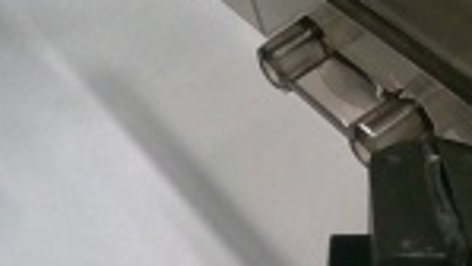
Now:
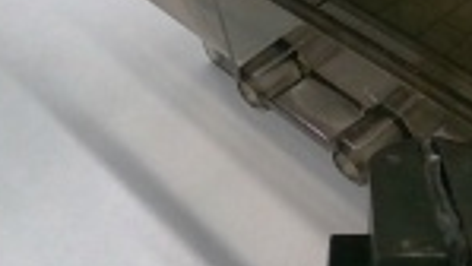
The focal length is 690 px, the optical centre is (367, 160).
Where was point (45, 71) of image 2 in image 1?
out of view
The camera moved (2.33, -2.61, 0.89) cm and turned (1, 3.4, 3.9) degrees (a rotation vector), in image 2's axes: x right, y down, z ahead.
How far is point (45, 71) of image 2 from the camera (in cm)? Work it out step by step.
In image 1: out of view, so can't triangulate
Depth by eye ~ 26.1 cm
